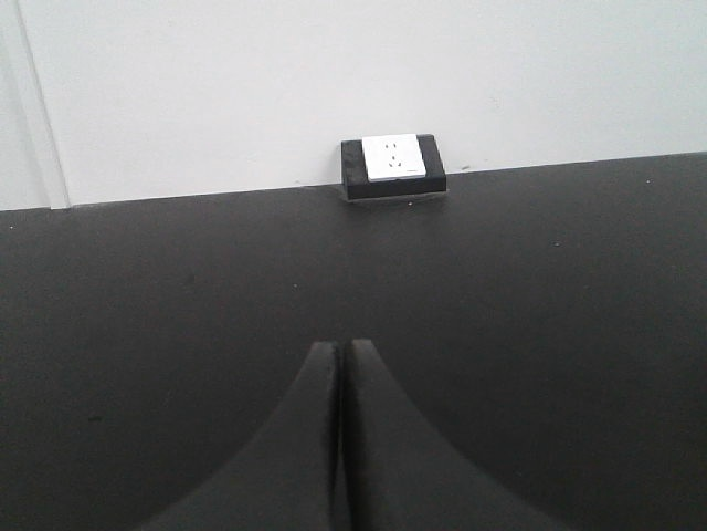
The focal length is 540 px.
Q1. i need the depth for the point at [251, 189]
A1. 87.7 cm

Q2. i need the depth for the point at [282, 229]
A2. 70.7 cm

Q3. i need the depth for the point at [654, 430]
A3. 34.5 cm

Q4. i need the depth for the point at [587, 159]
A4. 91.5 cm

